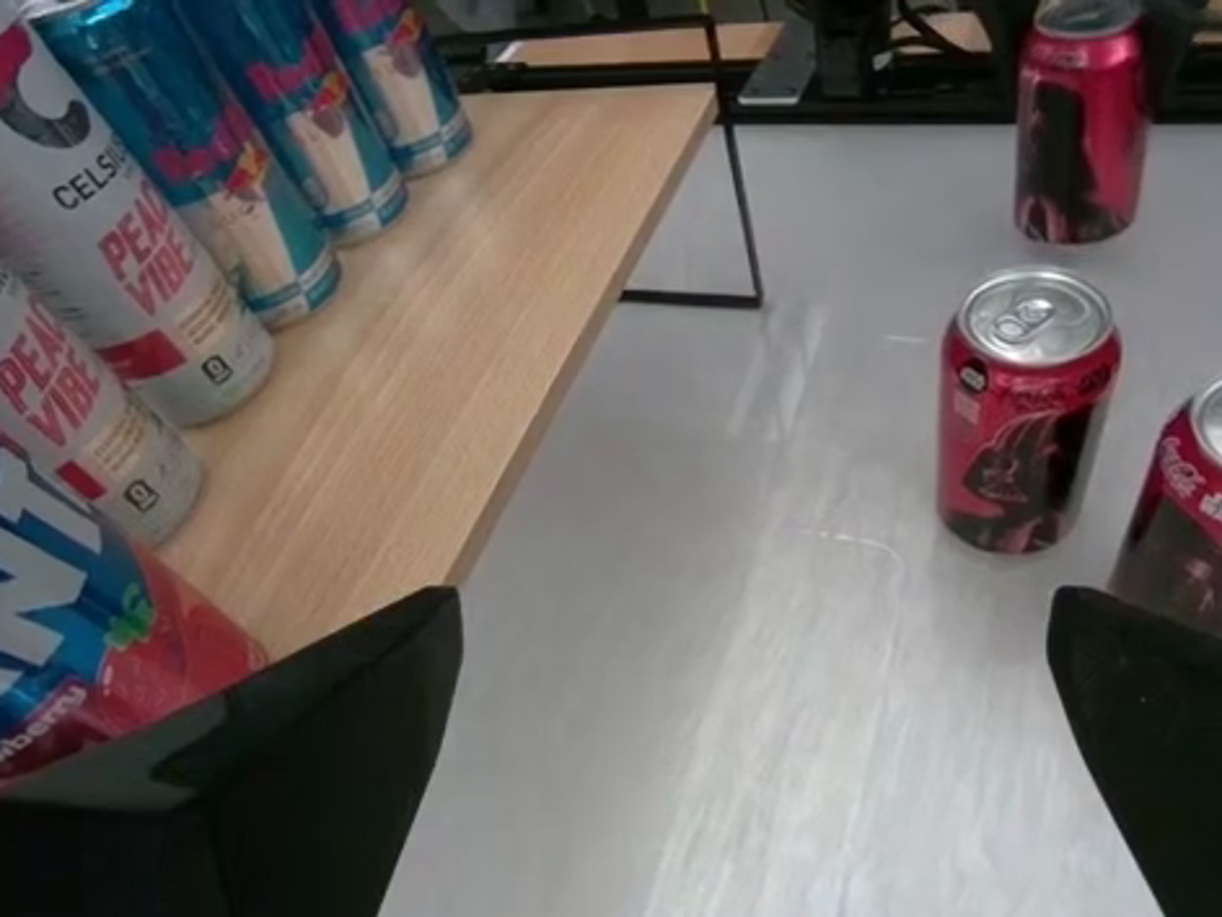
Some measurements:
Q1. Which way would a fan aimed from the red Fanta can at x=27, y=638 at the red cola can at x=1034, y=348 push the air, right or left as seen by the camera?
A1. right

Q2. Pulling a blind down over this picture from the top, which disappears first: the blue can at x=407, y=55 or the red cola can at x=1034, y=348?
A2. the blue can

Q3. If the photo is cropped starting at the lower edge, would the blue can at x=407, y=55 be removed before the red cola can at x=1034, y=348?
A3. no

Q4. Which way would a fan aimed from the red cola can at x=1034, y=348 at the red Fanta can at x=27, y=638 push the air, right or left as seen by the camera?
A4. left

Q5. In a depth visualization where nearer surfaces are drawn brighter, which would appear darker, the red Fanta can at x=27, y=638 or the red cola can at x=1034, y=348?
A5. the red cola can

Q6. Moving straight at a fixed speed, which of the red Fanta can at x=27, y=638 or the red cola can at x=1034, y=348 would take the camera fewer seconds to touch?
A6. the red Fanta can

